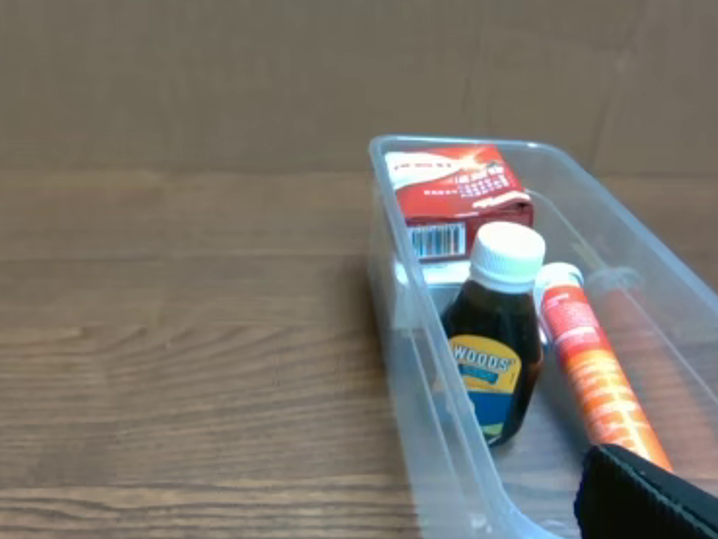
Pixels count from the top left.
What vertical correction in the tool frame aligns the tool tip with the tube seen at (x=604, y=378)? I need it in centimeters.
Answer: Down: 12.6 cm
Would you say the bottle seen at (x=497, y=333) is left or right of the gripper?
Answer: Right
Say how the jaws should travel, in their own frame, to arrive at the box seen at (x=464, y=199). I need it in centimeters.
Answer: Right: 10.3 cm, down: 5.8 cm, forward: 25.0 cm
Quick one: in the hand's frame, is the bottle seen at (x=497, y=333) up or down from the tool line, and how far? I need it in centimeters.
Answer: Down: 9.0 cm
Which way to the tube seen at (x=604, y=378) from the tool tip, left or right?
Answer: Right
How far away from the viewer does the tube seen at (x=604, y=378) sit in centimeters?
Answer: About 31.2 cm
